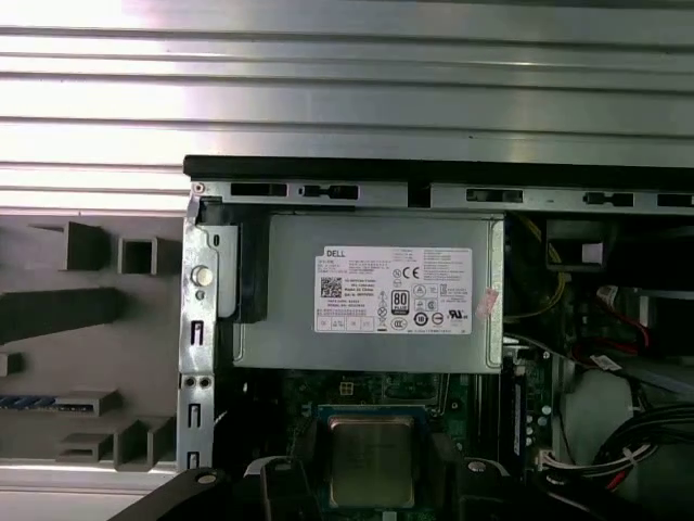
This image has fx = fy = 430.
Of the power-supply box seen at (369, 287) and the cpu seen at (371, 461), which has the smaller depth? cpu
how wide the power-supply box seen at (369, 287) is, in millimeters? Just the number. 77
Please tell me how long the power-supply box seen at (369, 287) is. [millimeters] Just the number. 114
